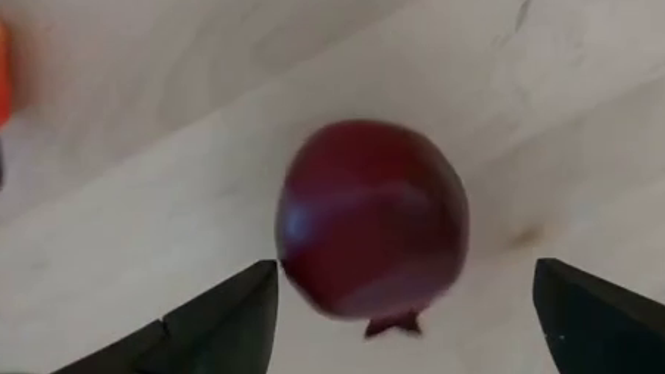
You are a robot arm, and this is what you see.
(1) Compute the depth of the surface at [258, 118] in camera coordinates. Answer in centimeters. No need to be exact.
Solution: Around 14 centimeters
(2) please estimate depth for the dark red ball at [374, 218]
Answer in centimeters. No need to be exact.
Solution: Around 10 centimeters
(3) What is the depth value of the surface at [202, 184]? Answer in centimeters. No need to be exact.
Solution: Around 14 centimeters
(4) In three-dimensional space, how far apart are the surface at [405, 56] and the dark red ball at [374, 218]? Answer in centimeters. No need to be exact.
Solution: Around 5 centimeters
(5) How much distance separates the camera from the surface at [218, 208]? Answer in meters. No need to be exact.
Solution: Around 0.14 meters
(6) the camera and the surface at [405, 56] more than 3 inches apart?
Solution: Yes
